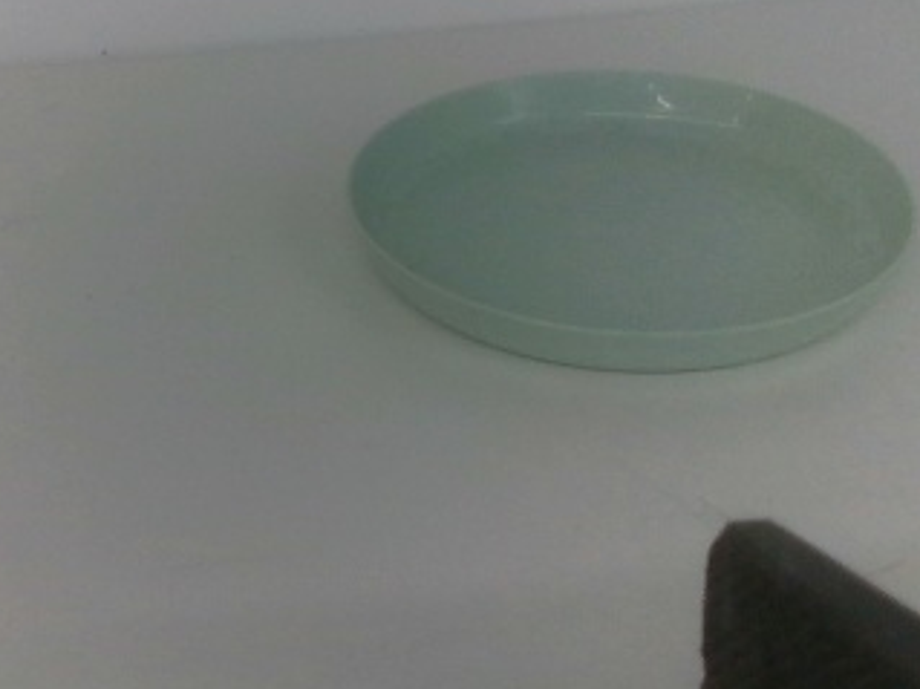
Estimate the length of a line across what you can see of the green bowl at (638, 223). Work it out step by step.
Actual size ≈ 18.3 cm
Edge pixels: (359, 221), (909, 221)
Size in the image = 909 − 359 = 550 px
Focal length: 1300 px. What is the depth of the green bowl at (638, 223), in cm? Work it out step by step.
Distance = focal length × actual size ÷ size in the image = 1300 × 18.3 ÷ 550 = 43.3 cm
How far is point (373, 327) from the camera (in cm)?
42.3
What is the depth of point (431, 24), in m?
0.63
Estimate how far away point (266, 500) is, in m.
0.35
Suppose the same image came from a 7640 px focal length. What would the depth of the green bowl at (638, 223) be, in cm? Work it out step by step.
Distance = focal length × actual size ÷ size in the image = 7640 × 18.3 ÷ 550 = 254.2 cm
